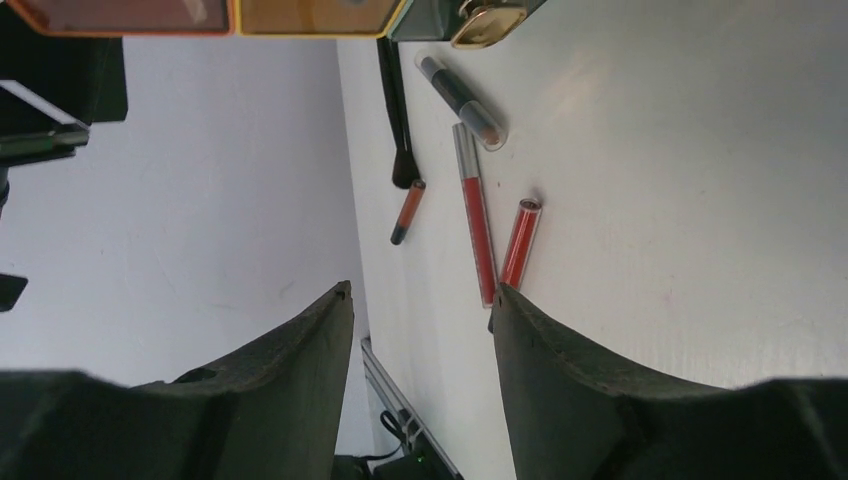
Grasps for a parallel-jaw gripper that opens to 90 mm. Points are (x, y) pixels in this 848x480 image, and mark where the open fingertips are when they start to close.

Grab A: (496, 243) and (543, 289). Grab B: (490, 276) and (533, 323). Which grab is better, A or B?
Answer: A

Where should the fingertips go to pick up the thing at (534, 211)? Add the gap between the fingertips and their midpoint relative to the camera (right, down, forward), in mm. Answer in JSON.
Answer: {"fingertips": [[508, 228], [540, 259]], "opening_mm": 35, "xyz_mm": [59, 2, 266]}

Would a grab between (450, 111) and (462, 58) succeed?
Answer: Yes

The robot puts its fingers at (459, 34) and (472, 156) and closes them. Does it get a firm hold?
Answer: No

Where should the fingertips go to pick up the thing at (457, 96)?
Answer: [[449, 123], [462, 42]]

